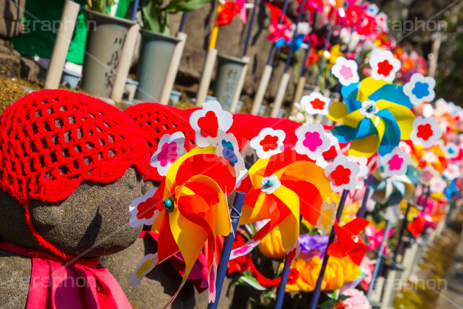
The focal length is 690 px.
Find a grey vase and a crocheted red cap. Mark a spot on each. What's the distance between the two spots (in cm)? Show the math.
Grey vase: pixel (103, 51), depth ≈ 138.0 cm
Crocheted red cap: pixel (160, 126), depth ≈ 99.1 cm
Gap across the image ≈ 22.6 cm
Depth gap = 138.0 − 99.1 = 38.9 cm
Distance = √(gap across the image² + depth gap²) = √(22.6² + 38.9²) = 45.0 cm
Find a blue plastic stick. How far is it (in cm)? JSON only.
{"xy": [326, 257], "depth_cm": 106.3}
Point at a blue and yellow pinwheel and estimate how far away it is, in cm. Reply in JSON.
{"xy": [373, 116], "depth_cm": 102.6}
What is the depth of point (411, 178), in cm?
134.1
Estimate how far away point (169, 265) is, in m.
1.016
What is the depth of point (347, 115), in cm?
103.6
